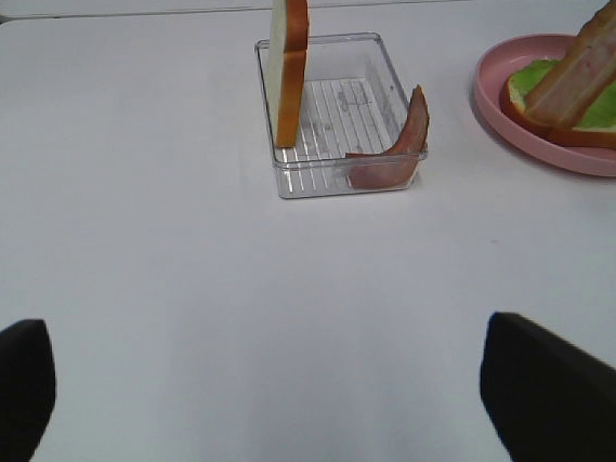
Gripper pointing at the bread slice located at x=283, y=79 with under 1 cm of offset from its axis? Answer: No.
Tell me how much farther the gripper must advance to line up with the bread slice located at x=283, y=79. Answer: 37.8 cm.
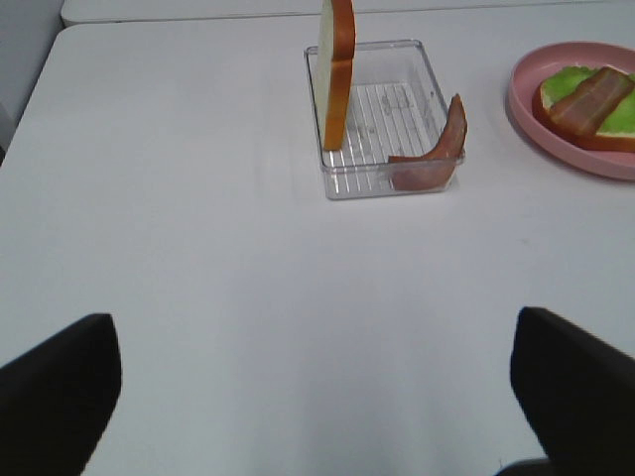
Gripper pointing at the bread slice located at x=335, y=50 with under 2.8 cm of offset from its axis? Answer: No.
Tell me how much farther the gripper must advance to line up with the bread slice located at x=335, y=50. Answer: 35.8 cm.
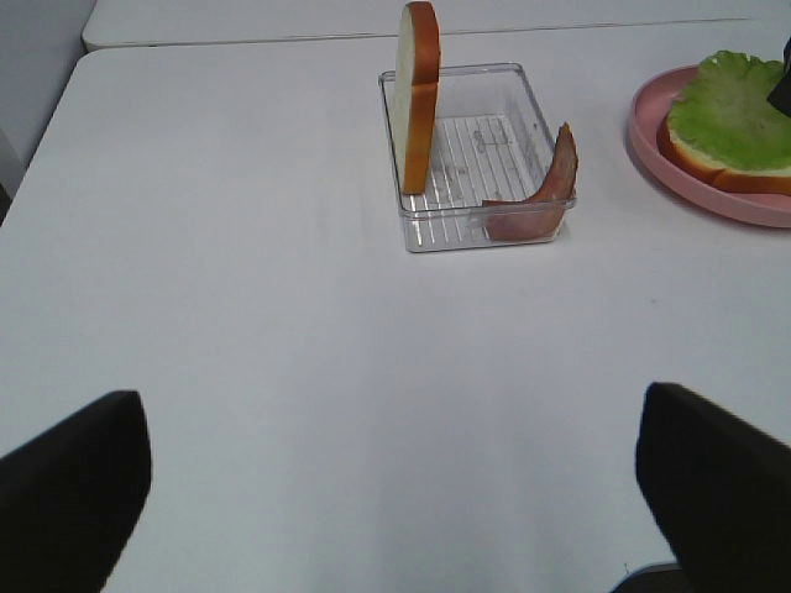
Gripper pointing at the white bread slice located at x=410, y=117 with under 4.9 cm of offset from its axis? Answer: Yes.
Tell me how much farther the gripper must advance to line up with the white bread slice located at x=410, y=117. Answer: 37.8 cm.
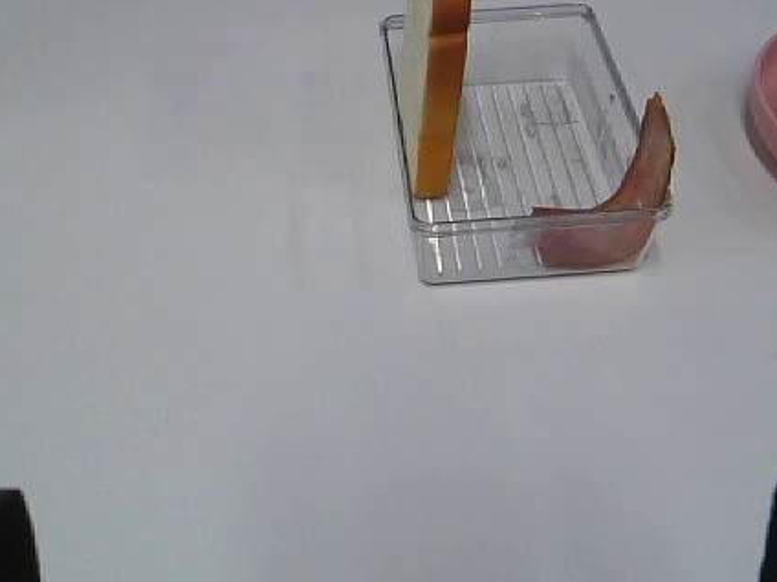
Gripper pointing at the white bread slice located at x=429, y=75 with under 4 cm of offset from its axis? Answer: Yes.
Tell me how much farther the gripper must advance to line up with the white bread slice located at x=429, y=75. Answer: 37.6 cm.
